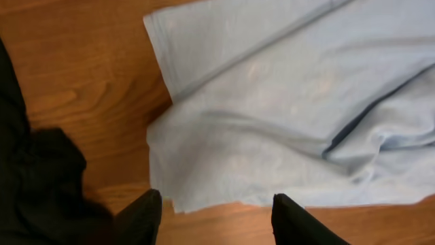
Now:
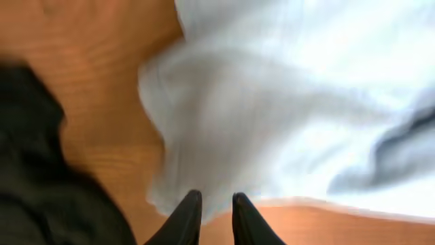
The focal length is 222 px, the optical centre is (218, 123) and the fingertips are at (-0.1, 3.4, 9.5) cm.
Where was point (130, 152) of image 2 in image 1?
[135, 184]
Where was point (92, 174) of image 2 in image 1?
[104, 204]
